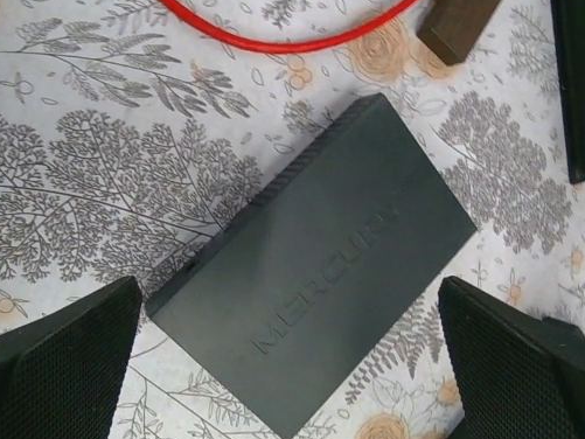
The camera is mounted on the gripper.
[request] In this image, is the point at (132, 15) over 0.1 m away from the camera?
[reply] yes
[request] please estimate depth for the point at (187, 199)
Report lengths in m. Answer in a sentence.
[reply] Seen from the camera, the point at (187, 199) lies at a depth of 0.249 m.
[request] How far is the point at (443, 227) from the point at (187, 199) in m? Answer in a sentence.
[reply] Measured point to point, the point at (443, 227) and the point at (187, 199) are 0.139 m apart.
[request] So how far is the point at (132, 15) from the point at (182, 259) in m? Answer in a sentence.
[reply] The real-world distance between the point at (132, 15) and the point at (182, 259) is approximately 0.117 m.
[request] Looking at this photo, what's the depth of the point at (443, 227) in m? Answer in a sentence.
[reply] The point at (443, 227) appears at a camera distance of 0.277 m.
[request] Tell me which of the point at (312, 305) and the point at (538, 408) sits nearer to the lens. Answer in a sentence.
[reply] Comparing the point at (312, 305) with the point at (538, 408), the nearer to the camera is the point at (538, 408).
